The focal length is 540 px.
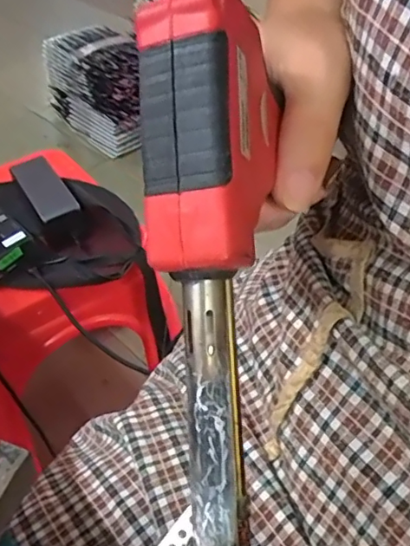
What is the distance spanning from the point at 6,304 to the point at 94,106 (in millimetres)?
1118

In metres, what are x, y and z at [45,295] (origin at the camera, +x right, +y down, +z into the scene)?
(-0.179, 0.025, 0.599)

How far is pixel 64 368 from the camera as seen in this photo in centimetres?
100.3

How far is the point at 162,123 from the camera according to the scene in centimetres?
15.2

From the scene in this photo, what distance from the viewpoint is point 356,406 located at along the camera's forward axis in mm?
234

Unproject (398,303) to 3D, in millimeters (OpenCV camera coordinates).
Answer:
(76, 12, 220)

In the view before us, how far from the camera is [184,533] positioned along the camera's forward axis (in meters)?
0.190

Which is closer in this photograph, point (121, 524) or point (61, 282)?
point (121, 524)

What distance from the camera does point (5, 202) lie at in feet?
2.451

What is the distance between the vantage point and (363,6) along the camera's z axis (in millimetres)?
189

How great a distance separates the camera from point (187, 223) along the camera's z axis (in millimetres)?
149

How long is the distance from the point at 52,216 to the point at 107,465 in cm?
37.8

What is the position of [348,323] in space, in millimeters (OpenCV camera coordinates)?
(61, 21, 234)

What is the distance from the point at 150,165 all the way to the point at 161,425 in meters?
0.193

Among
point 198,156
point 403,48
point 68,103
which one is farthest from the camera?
point 68,103

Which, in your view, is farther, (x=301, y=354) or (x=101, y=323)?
(x=101, y=323)

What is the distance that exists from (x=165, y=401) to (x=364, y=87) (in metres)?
0.209

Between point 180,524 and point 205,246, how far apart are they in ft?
0.348

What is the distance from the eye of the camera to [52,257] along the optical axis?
2.072 ft

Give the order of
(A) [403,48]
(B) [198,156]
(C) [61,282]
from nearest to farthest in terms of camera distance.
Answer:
(B) [198,156]
(A) [403,48]
(C) [61,282]

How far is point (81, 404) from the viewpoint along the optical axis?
104.9cm

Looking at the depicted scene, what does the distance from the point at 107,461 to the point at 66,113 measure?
158.2cm

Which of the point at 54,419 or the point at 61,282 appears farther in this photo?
the point at 54,419
